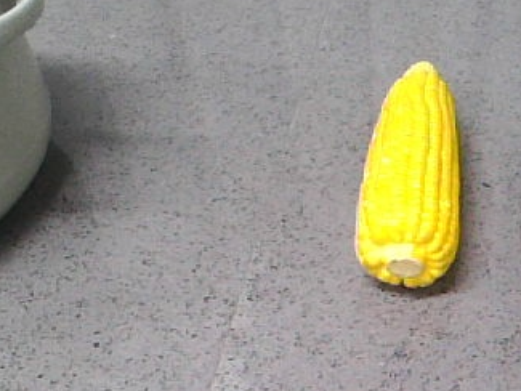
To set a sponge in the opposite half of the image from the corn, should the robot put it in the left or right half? left
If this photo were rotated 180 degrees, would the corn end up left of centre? yes
